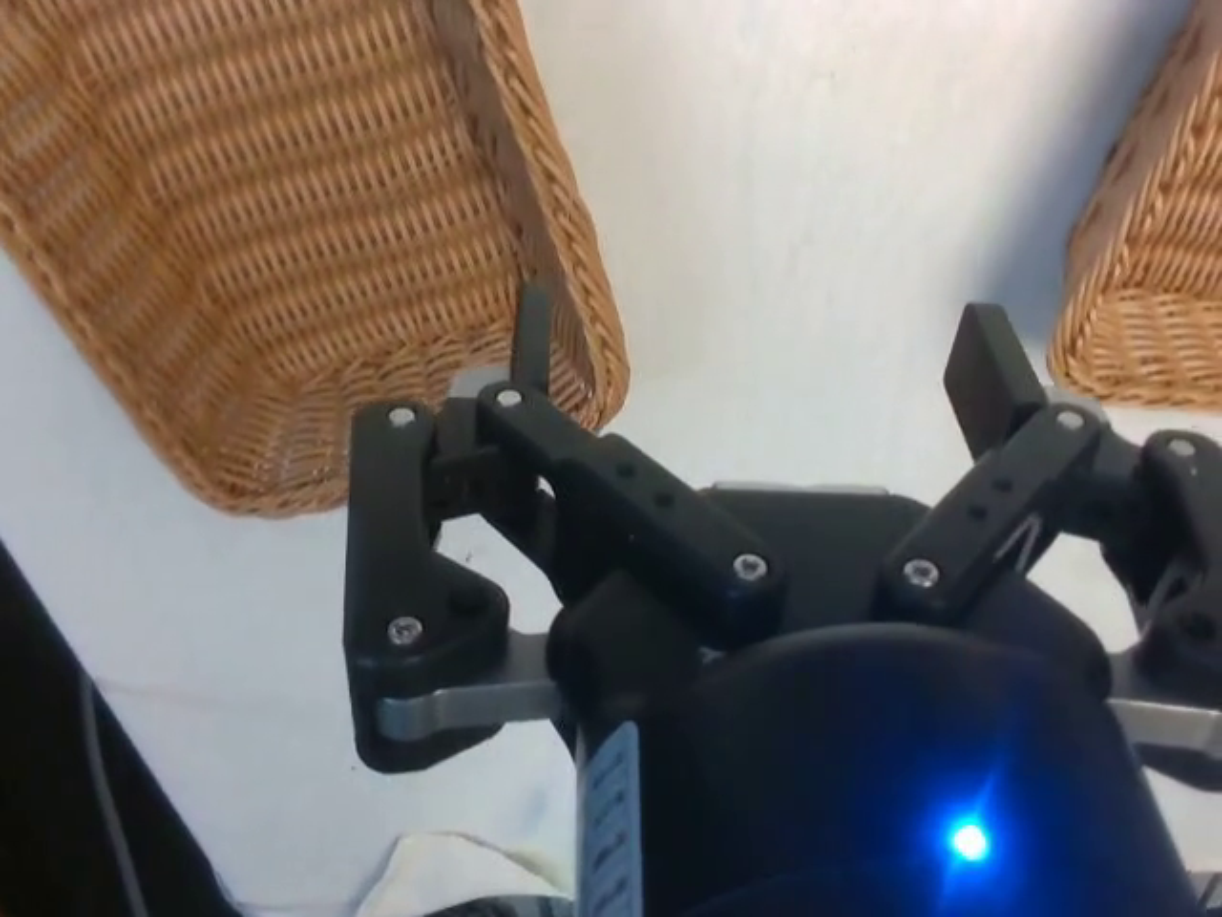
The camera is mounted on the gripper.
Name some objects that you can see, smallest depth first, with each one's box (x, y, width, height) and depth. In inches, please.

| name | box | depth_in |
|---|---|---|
| brown wicker basket | [0, 0, 628, 516] | 18.8 |
| brown wicker basket | [1050, 0, 172, 409] | 20.9 |
| white cloth | [357, 835, 208, 82] | 33.8 |

